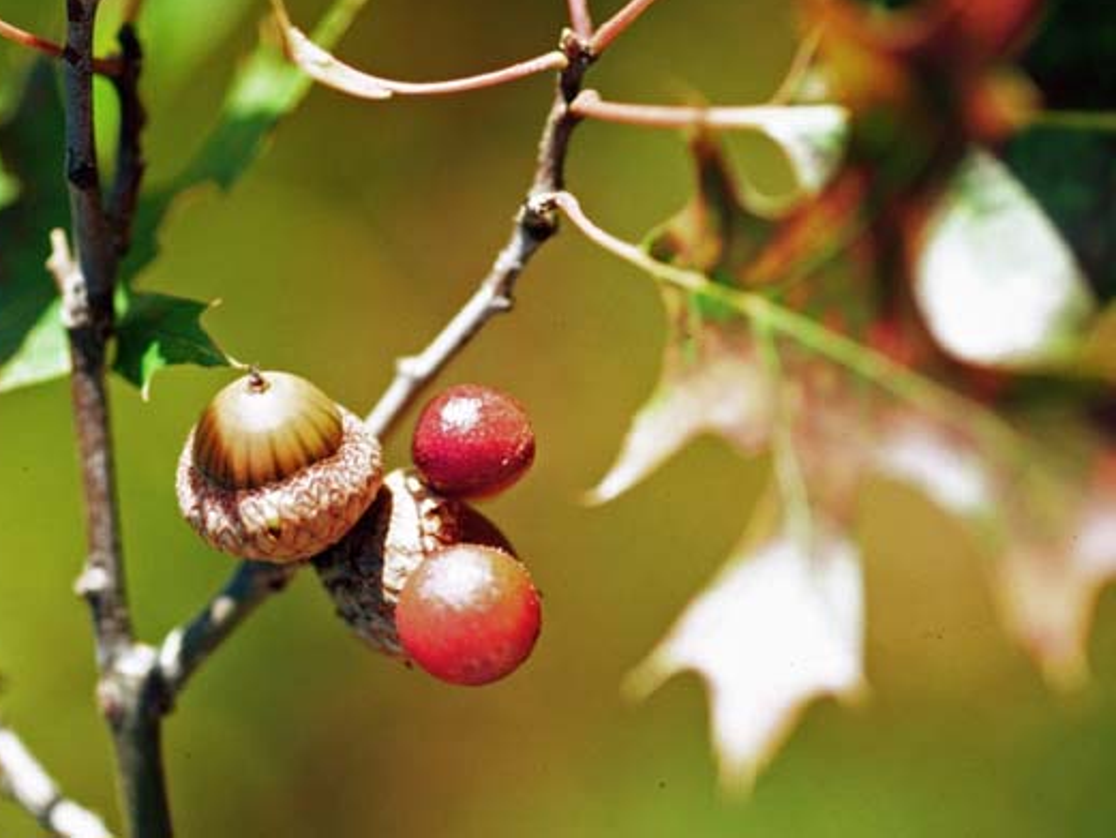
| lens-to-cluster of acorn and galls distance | 178 millimeters |
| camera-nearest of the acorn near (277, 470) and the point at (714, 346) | The acorn near (277, 470) |
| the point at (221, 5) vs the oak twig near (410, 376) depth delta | 51 millimeters |
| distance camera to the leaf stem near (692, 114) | 189 millimeters |
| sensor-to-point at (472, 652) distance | 162 millimeters |
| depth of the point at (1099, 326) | 214 millimeters |
